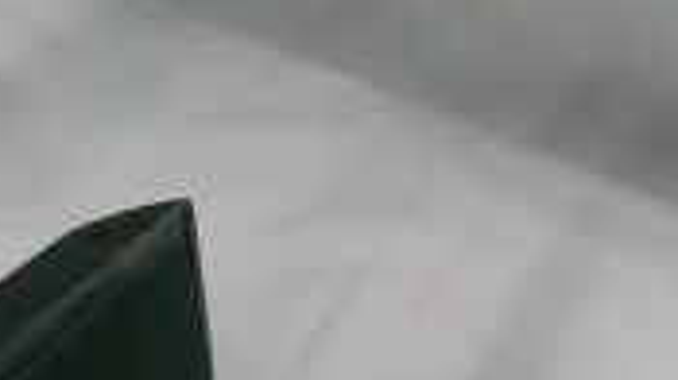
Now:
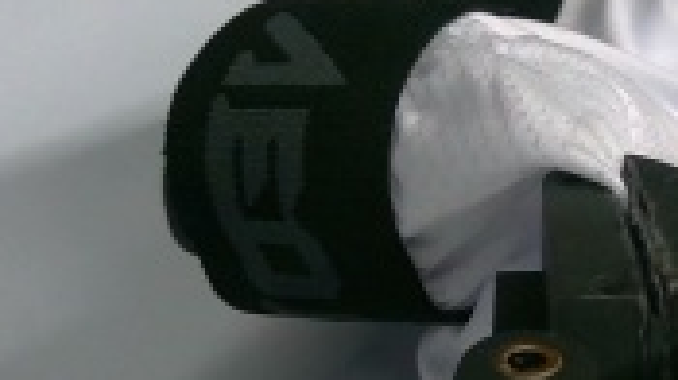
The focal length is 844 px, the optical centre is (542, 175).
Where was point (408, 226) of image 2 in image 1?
out of view
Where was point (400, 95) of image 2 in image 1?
out of view
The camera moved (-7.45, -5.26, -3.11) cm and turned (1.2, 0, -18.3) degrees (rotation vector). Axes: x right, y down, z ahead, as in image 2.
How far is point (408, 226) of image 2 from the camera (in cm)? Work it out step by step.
Match in image 1: out of view, so can't triangulate
Estimated depth ≈ 11.4 cm
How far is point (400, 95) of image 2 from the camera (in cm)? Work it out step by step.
Match in image 1: out of view, so can't triangulate
Estimated depth ≈ 11.0 cm
